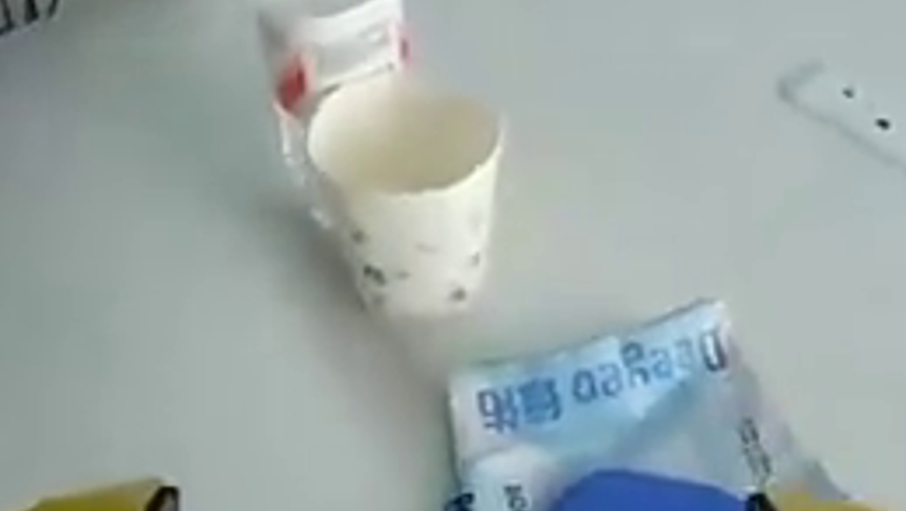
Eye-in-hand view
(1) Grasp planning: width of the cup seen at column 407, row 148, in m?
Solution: That'd be about 0.056 meters.
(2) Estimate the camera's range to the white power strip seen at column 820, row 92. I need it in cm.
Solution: 40.4 centimeters or so.
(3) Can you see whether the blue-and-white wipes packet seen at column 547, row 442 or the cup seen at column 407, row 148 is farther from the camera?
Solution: It's the cup.
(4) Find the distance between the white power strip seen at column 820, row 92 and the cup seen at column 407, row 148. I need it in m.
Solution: That's roughly 0.272 meters.
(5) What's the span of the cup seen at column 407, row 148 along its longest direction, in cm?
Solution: I make the cup seen at column 407, row 148 about 9.3 centimeters.
